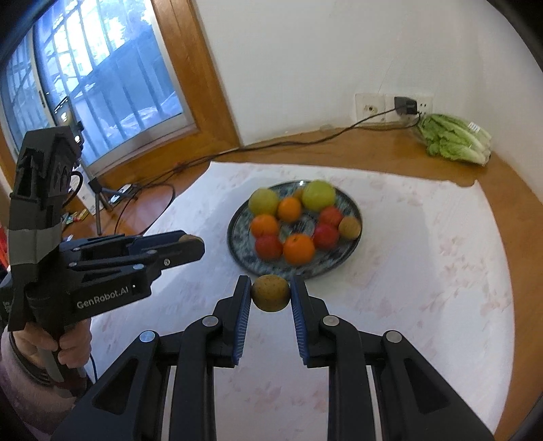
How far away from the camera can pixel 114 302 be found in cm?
8.1

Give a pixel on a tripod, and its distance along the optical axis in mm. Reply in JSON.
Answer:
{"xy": [98, 205], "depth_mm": 422}

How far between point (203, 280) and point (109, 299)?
175 mm

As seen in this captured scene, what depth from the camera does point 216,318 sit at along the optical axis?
0.078 metres

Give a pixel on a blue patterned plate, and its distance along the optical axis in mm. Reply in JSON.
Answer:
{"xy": [329, 259], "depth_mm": 226}

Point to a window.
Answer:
(102,78)

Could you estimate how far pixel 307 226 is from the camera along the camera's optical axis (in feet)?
0.888

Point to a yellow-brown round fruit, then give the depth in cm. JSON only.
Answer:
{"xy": [270, 293], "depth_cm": 10.9}

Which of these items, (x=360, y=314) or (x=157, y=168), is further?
(x=157, y=168)

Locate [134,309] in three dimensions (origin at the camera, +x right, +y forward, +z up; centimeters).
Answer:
(-20.0, 23.7, -11.9)

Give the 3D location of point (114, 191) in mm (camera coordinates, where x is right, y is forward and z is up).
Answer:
(-449, 461, 100)

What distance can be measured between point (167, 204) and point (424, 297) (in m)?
0.483

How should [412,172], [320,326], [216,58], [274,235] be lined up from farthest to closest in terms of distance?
1. [216,58]
2. [412,172]
3. [274,235]
4. [320,326]

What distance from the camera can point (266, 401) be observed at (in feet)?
0.458

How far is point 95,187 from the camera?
1.356ft

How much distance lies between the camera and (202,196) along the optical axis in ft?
1.280

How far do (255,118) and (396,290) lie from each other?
500mm

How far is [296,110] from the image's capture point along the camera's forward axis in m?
0.482

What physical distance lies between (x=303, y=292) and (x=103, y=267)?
0.118m

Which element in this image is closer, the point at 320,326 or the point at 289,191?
the point at 320,326

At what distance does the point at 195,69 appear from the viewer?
14.55 inches
